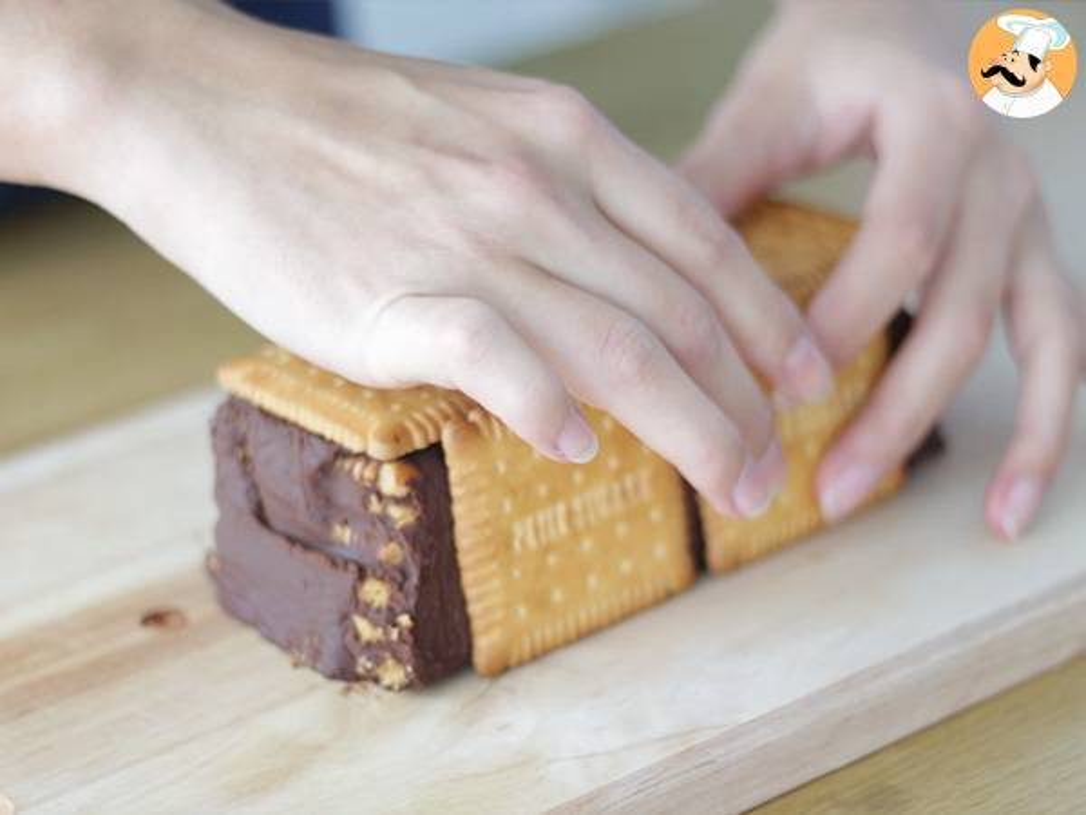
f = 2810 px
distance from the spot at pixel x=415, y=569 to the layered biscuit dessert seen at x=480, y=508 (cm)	2
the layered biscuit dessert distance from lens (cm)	66
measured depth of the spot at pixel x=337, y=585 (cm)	67
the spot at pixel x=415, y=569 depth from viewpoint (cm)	65
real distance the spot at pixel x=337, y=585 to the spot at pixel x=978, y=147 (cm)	22
